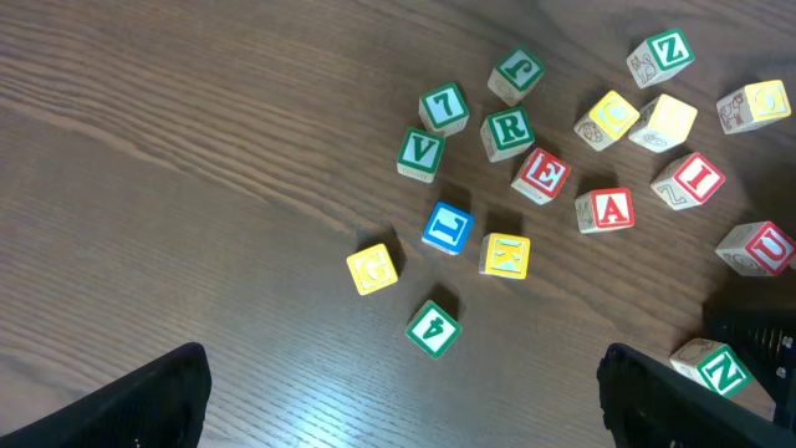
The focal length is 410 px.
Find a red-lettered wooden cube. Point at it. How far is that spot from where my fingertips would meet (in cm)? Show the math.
Where the fingertips would meet: at (396, 367), depth ≈ 9.5 cm
Red-lettered wooden cube: at (540, 179), depth ≈ 30.2 cm
Forward = object depth − fingertip depth = 30.2 − 9.5 = 20.7 cm
Right of the fingertips ≈ 10.5 cm
Down from the fingertips ≈ -6.7 cm
Distance = √(forward² + right² + down²) = √(20.7² + 10.5² + (-6.7)²) = 24.2 cm
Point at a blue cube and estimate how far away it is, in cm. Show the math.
Location: (449, 228)
Edges: (440, 250), (456, 209)
Size in the image = √((456 − 440)² + (250 − 209)²) = 44 px
True size ≈ 3.2 cm
Distance = focal length × true size / size in the image = 410 × 3.2 / 44 = 29.8 cm
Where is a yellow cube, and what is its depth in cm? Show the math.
Location: (371, 268)
Edges: (353, 277), (391, 261)
Size in the image = √((391 − 353)² + (277 − 261)²) = 41 px
True size ≈ 3.0 cm
Distance = focal length × true size / size in the image = 410 × 3.0 / 41 = 30.0 cm
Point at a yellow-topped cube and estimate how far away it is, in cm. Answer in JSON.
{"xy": [662, 128], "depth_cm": 30.5}
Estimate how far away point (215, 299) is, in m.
0.32
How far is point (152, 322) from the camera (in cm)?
32.2
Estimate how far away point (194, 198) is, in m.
0.34
